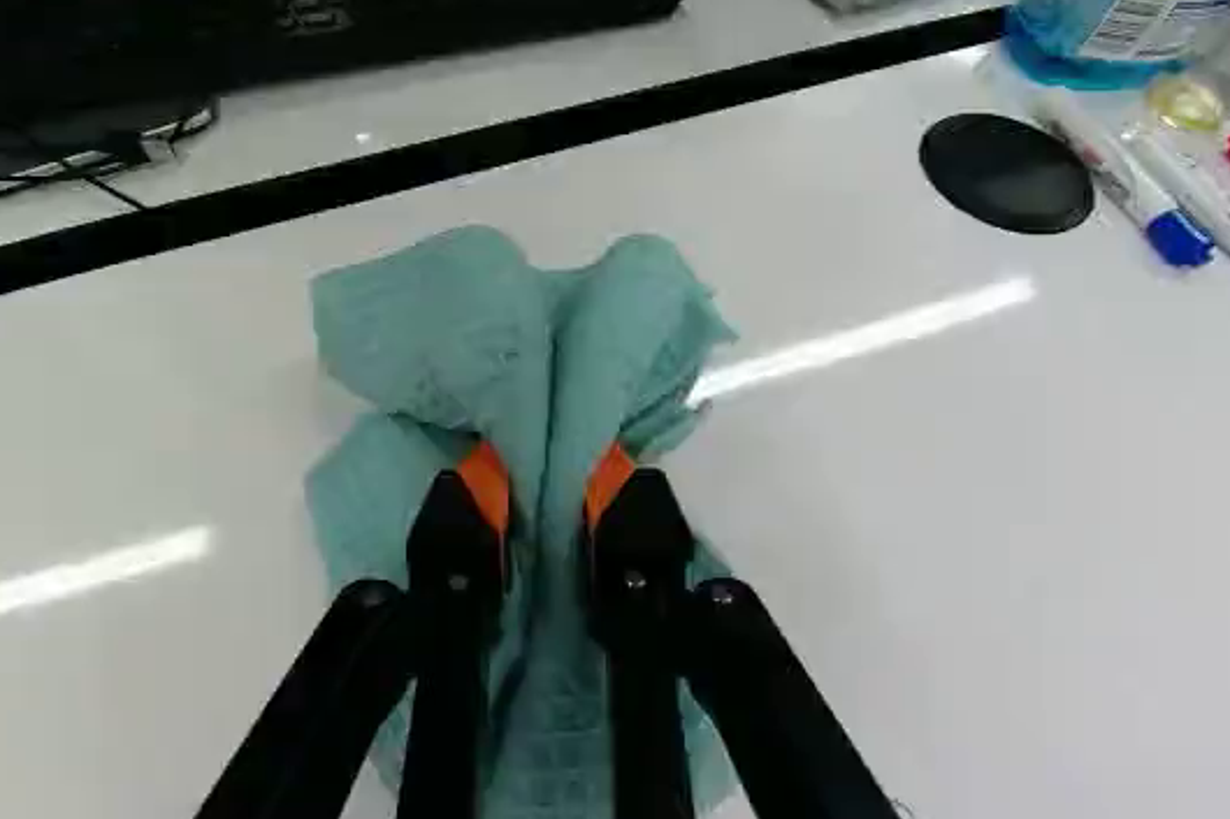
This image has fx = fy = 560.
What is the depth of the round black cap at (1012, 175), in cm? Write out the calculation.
True size: about 9.2 cm
Endpoints: (919, 144), (1093, 202)
Size in the image = sqrt((1093 - 919)^2 + (202 - 144)^2) = 183 px
Depth = focal length * true size / size in the image = 560 * 9.2 / 183 = 28.2 cm
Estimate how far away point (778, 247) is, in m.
0.28
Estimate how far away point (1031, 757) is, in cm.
17.6
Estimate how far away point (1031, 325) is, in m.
0.25
